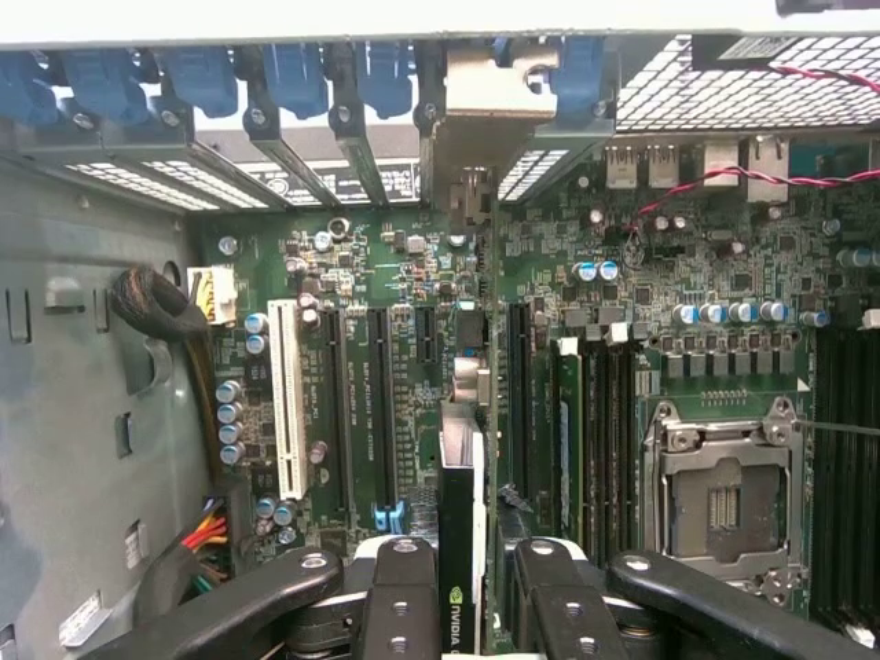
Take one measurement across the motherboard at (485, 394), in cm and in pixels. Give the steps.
Real size ≈ 27.2 cm
Opposite edges: (219, 405), (815, 381)
Apparent size = √((815 - 219)² + (405 - 381)²) = 596 px
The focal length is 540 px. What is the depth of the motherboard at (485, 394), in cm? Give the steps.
Depth = focal length · real size / apparent size = 540 · 27.2 / 596 = 24.6 cm
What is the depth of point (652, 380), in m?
0.247
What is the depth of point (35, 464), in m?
0.140
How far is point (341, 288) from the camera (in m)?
0.239
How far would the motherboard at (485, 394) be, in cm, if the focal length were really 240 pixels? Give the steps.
Depth = focal length · real size / apparent size = 240 · 27.2 / 596 = 11.0 cm
